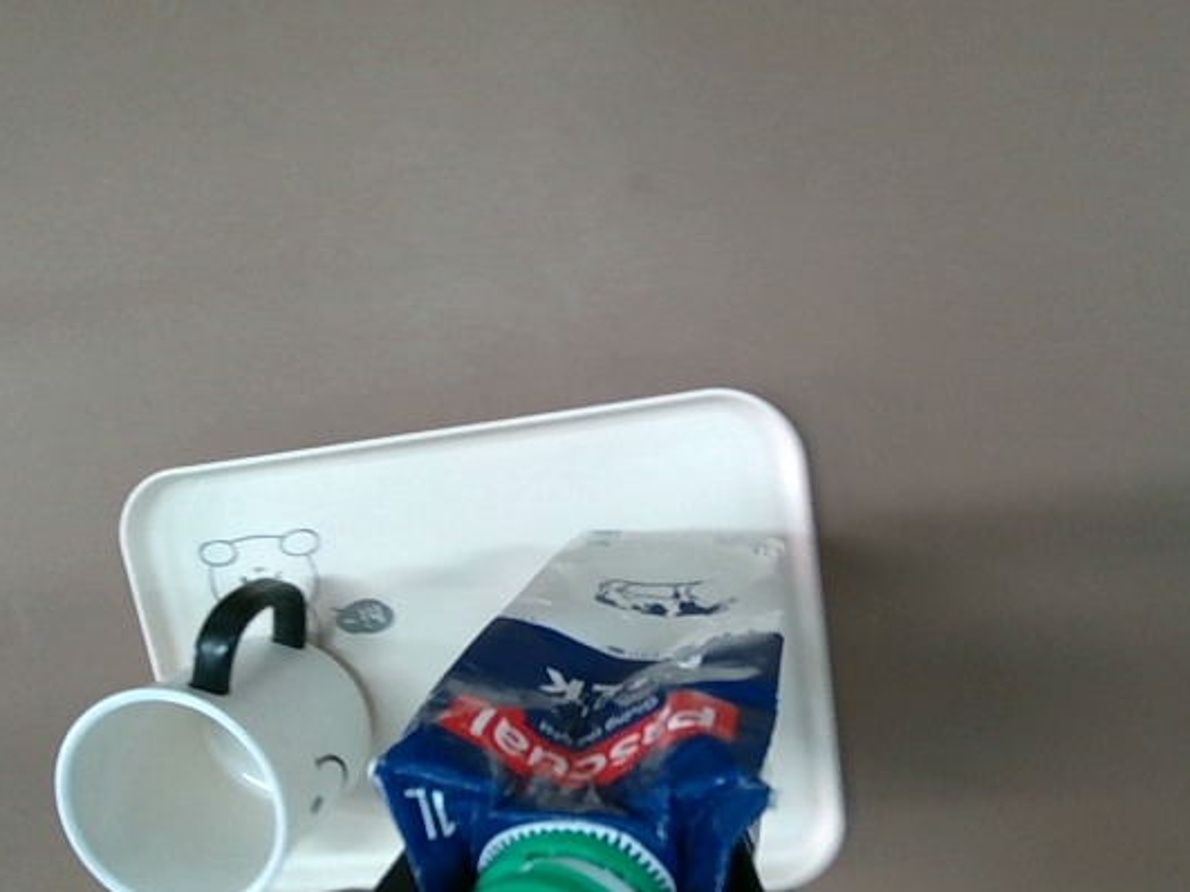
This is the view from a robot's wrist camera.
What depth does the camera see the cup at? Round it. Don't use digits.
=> thirty-eight centimetres
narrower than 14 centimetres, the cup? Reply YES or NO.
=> YES
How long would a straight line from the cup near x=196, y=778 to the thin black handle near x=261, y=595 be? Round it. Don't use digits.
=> eleven centimetres
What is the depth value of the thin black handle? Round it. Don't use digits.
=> thirty-four centimetres
